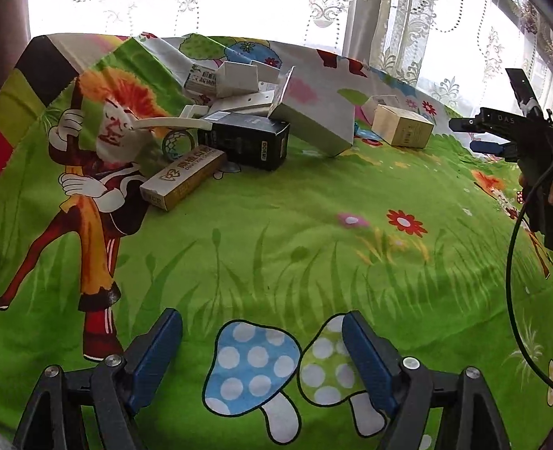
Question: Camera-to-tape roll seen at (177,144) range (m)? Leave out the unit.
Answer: 0.222

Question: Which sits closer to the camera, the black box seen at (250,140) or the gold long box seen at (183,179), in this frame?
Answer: gold long box

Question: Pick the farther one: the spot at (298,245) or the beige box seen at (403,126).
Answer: beige box seen at (403,126)

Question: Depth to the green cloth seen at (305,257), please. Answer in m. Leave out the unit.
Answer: 0.153

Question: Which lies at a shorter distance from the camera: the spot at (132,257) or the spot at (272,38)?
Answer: spot at (132,257)

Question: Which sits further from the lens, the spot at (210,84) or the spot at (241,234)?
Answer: spot at (210,84)

